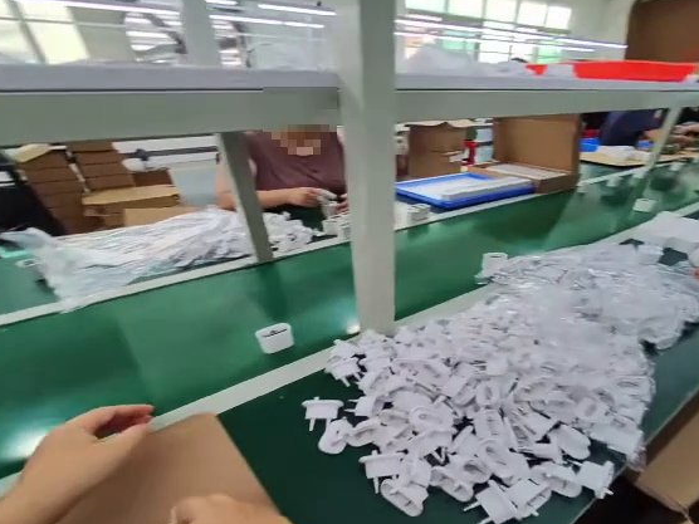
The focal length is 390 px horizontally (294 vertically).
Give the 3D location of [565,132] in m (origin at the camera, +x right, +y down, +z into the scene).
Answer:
(0.746, -0.590, 1.332)

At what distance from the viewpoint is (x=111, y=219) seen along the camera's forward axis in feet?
9.003

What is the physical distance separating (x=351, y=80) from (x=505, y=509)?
20.87 inches

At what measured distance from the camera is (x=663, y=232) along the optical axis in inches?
36.43

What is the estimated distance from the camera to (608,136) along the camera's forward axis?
2448 millimetres

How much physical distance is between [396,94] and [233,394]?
0.495 m

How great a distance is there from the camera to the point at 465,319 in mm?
585

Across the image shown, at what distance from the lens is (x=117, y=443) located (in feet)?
1.237

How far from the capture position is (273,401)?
48.9cm

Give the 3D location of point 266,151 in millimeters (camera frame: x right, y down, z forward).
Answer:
(-233, -420, 1239)

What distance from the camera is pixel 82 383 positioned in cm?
58.5

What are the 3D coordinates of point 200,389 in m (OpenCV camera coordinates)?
(-0.198, 0.230, 0.539)

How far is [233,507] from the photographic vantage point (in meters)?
0.307

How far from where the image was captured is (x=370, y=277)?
51.2cm
